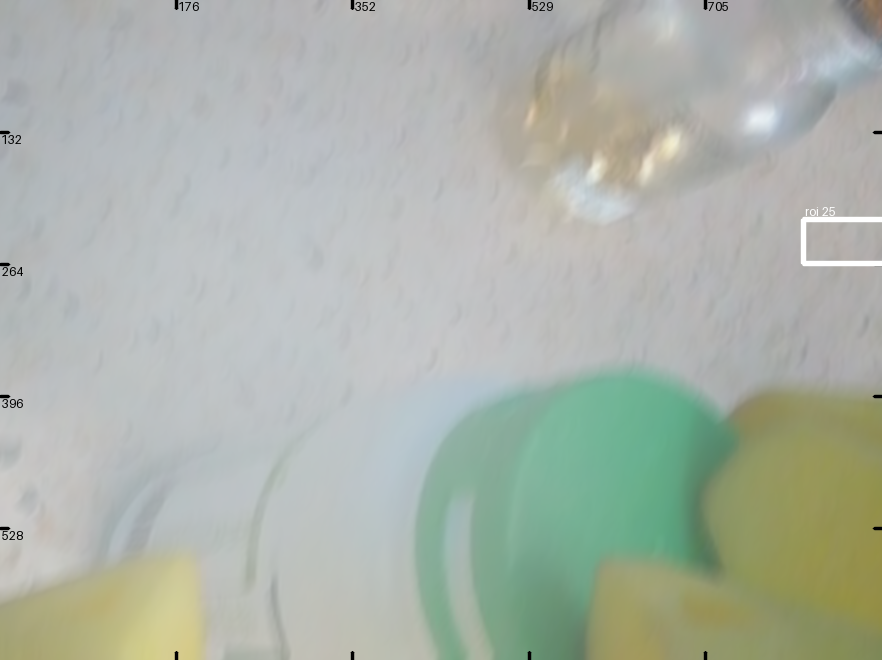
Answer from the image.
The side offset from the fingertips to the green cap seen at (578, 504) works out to 2 centimeters right.
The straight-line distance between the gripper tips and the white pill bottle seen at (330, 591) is 2 centimeters.
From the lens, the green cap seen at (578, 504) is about 10 centimeters away.
